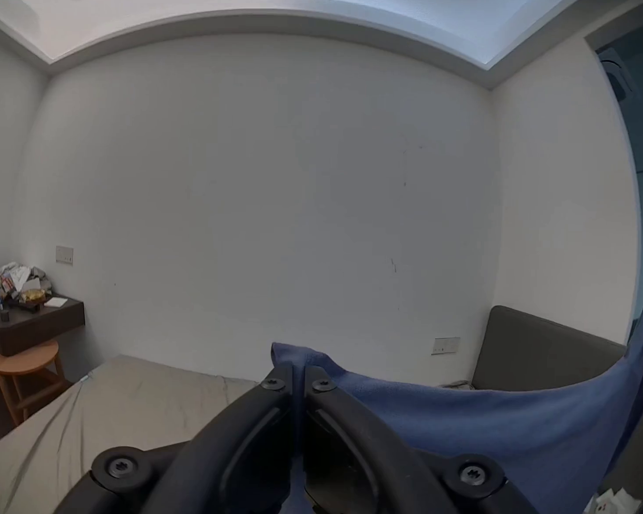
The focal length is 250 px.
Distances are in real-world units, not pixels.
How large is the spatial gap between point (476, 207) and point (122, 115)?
198.6 centimetres

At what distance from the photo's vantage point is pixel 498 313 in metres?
1.105

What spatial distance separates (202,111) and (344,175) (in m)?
0.759

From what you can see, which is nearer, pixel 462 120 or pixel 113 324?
pixel 113 324

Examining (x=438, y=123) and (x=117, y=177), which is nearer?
(x=117, y=177)

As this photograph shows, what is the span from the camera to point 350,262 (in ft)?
3.614

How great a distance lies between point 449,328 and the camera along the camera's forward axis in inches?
46.65

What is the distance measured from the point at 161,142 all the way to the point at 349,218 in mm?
980

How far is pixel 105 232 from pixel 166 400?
0.877 meters

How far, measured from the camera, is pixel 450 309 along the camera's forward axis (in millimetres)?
1179

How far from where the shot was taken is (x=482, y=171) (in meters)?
1.174

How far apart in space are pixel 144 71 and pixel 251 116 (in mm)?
787

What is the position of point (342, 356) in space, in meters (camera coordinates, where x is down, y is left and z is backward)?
(0.471, -0.105, -1.120)

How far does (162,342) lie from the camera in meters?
1.010

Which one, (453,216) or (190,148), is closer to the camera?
(190,148)

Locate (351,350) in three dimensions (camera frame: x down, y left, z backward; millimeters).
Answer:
(442, -144, -1123)

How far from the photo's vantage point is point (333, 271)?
3.588 ft

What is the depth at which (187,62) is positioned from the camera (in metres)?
0.944

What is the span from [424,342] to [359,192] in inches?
31.96

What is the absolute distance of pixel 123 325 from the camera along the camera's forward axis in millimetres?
978

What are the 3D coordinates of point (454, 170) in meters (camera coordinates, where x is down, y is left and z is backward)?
(-0.448, -0.703, -1.150)
